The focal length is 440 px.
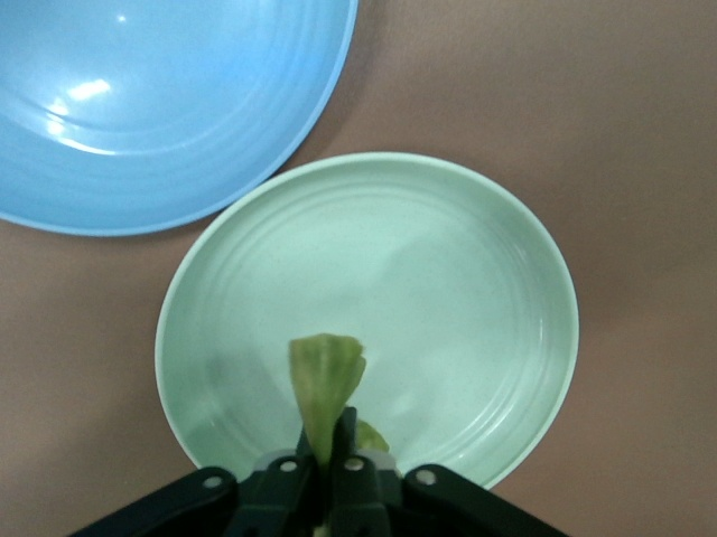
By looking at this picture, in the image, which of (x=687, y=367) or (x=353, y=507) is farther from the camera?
(x=687, y=367)

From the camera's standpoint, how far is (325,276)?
0.646ft

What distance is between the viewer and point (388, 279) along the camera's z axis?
0.201 metres

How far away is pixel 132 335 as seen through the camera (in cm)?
20.9

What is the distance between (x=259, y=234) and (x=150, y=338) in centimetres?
8.0

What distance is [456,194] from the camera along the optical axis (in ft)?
0.605

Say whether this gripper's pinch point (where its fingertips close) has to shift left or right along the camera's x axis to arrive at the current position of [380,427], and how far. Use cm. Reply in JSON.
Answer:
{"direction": "right", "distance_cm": 2.1}

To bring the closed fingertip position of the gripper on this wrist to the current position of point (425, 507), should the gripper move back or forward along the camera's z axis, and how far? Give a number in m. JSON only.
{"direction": "back", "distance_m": 0.061}

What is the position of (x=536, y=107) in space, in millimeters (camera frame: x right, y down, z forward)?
(80, -74, 197)

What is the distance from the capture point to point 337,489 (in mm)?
106

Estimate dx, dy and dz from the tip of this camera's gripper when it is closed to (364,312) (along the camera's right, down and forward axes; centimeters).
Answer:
(1.2, -4.0, 4.2)

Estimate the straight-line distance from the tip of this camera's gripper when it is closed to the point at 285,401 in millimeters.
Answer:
63

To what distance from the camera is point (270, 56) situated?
0.167 metres

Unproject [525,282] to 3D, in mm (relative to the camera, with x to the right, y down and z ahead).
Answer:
(77, 6, 203)

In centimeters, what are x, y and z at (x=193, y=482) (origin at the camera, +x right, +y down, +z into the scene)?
(-4.2, 5.4, 10.8)

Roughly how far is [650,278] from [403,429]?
0.496ft

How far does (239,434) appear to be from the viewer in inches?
8.48

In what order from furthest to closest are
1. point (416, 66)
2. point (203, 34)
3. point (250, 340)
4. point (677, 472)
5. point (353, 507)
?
1. point (677, 472)
2. point (250, 340)
3. point (416, 66)
4. point (203, 34)
5. point (353, 507)

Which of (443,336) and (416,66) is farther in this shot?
(443,336)

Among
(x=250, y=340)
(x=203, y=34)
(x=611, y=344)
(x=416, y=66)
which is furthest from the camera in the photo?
(x=611, y=344)

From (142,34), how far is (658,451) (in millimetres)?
343

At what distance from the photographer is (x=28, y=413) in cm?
21.8

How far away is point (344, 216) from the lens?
0.187m

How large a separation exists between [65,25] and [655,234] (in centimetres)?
27.7

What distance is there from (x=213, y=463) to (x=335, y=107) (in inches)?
6.87
